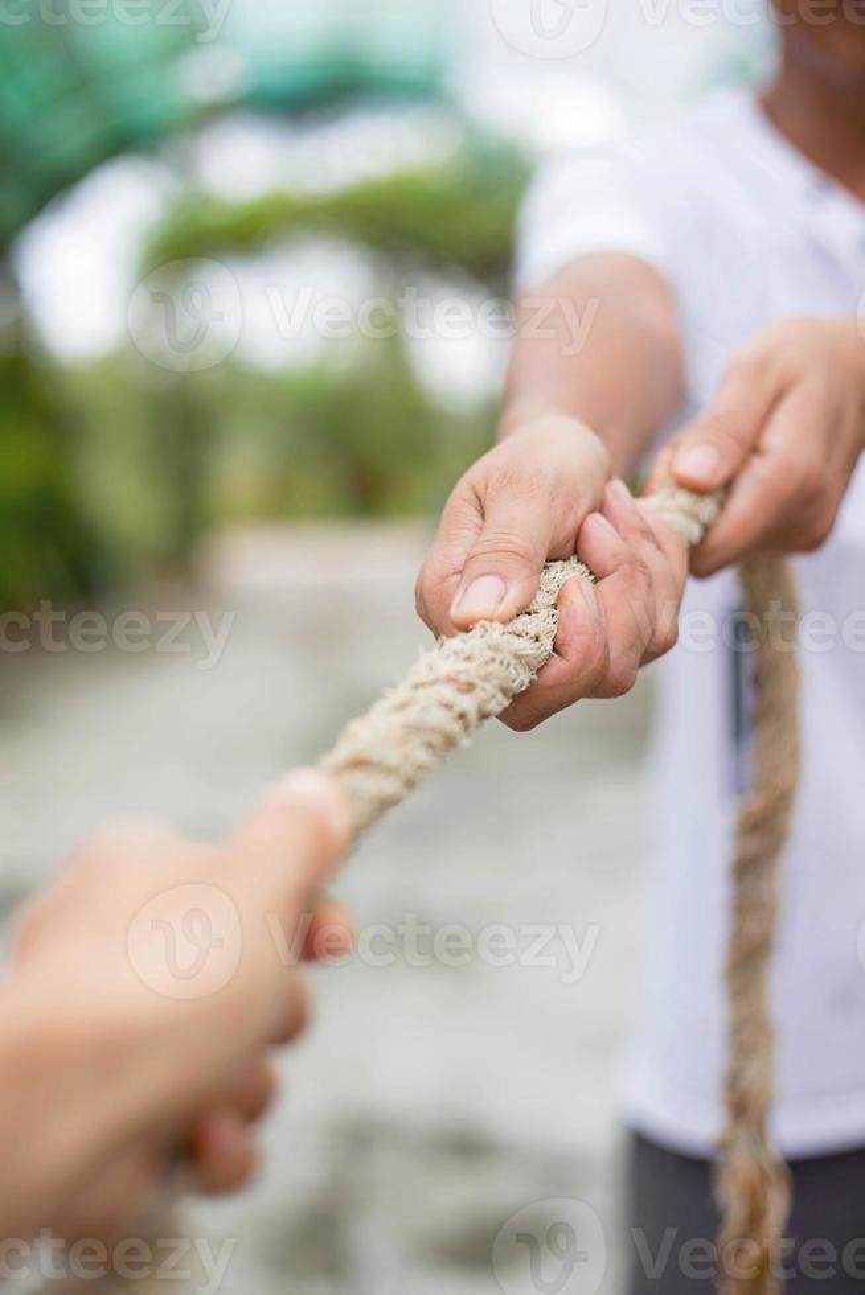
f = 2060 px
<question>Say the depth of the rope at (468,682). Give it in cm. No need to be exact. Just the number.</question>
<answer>105</answer>
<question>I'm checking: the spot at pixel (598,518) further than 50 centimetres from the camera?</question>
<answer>yes</answer>
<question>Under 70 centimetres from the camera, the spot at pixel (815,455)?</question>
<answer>no</answer>
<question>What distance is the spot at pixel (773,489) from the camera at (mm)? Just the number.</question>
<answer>1288</answer>
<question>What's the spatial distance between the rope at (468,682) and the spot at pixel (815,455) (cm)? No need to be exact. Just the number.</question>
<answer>37</answer>
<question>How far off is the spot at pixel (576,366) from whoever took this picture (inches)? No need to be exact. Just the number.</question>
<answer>56</answer>
